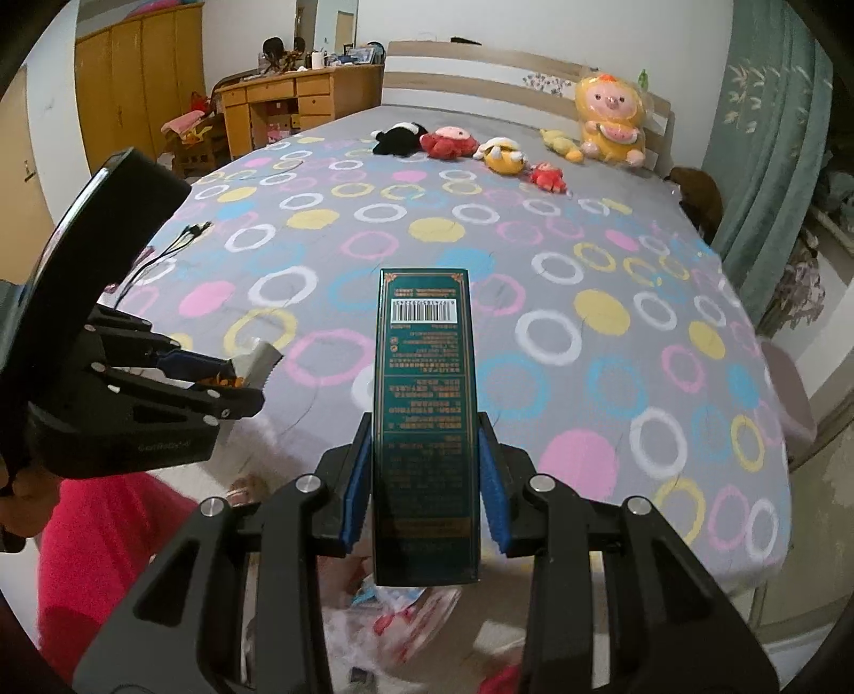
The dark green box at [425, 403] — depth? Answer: 11 centimetres
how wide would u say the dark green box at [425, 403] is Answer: 3 centimetres
